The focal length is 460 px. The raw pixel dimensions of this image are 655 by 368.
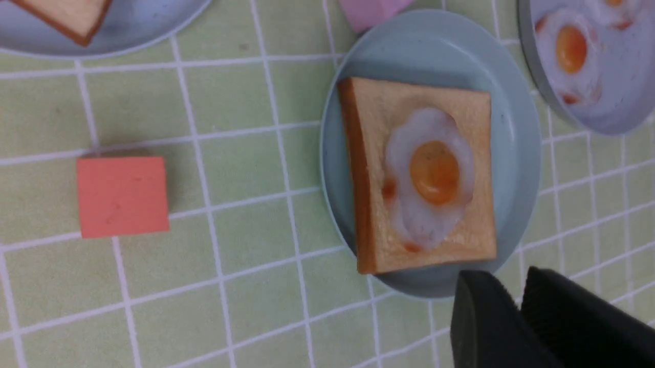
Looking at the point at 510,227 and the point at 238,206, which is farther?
the point at 510,227

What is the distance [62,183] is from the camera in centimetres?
22.3

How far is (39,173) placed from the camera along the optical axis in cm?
21.8

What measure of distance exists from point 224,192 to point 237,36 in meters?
0.090

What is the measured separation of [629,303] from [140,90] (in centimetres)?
49.9

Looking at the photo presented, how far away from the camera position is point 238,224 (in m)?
0.266

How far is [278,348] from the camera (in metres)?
0.279

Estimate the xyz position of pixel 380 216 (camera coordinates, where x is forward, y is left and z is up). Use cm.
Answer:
(27.5, -3.0, -1.6)

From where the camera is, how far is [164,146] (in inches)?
9.67

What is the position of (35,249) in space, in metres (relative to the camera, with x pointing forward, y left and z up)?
(0.217, 0.137, -0.028)

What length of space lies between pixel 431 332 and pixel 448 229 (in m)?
0.092

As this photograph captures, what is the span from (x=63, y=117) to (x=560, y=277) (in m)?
0.222

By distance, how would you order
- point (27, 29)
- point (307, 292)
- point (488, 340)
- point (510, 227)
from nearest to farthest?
1. point (488, 340)
2. point (27, 29)
3. point (307, 292)
4. point (510, 227)

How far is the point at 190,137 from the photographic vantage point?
0.829 feet

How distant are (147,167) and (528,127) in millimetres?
282

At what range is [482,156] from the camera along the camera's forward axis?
310 mm

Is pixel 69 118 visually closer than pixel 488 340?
No

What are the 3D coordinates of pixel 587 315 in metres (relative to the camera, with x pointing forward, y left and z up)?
(0.091, -0.051, -0.025)

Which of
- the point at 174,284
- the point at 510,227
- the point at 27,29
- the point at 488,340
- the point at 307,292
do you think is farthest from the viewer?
the point at 510,227

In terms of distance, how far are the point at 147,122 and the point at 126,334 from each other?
109 mm

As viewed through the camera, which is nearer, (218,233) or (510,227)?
(218,233)

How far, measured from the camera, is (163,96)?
246 millimetres

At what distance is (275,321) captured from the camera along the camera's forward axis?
278 millimetres
